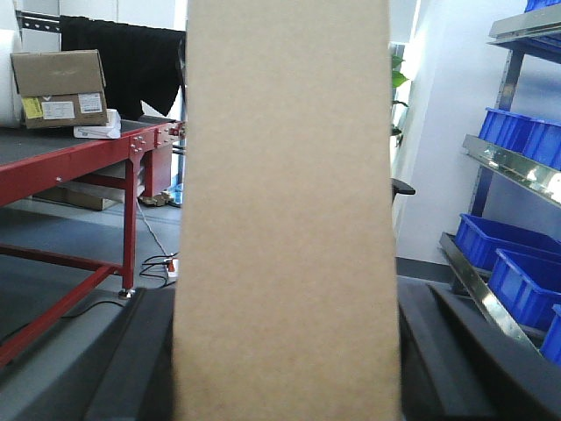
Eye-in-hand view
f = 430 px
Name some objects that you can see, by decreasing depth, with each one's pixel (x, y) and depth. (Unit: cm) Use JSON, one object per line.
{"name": "black cloth", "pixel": [139, 63], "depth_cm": 215.1}
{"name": "blue plastic bin", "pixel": [479, 239], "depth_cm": 199.0}
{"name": "blue plastic bin", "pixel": [510, 131], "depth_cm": 183.3}
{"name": "white small box", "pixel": [112, 129], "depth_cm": 165.9}
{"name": "metal shelf rack", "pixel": [537, 33], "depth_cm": 161.5}
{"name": "white plastic roll", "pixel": [10, 106], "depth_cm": 154.7}
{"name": "blue plastic bin", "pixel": [529, 287], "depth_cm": 154.1}

